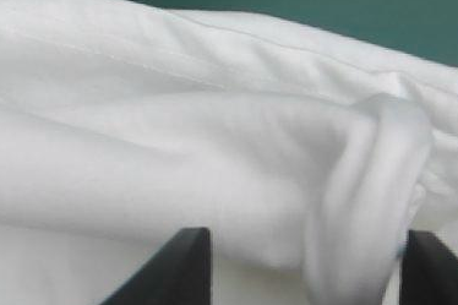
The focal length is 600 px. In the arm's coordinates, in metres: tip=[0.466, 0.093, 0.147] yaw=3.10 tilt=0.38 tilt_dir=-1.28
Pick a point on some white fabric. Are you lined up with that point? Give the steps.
White fabric: pixel (86, 124)
Going straight down, the gripper lands at: (312, 257)
Gap right in the image ≈ -0.066 m
Gap up in the image ≈ 0.027 m
Image right, in the arm's axes = (cos(yaw), sin(yaw)) = (cos(3.10), sin(3.10)) = (-0.999, 0.042)
Image up, in the arm's axes = (-sin(yaw), cos(yaw)) = (-0.042, -0.999)
Move = gap right × image right + gap up × image up = -0.066 × (-0.999, 0.042) + 0.027 × (-0.042, -0.999) = (0.065, -0.030) m
Goal = tip + move = (0.466, 0.093) + (0.065, -0.030) = (0.531, 0.063) m
Length of the move = √(0.065² + (-0.030)²) = 0.072 m
Lined up (within 0.02 m)? 0.072 ≥ 0.02, so no
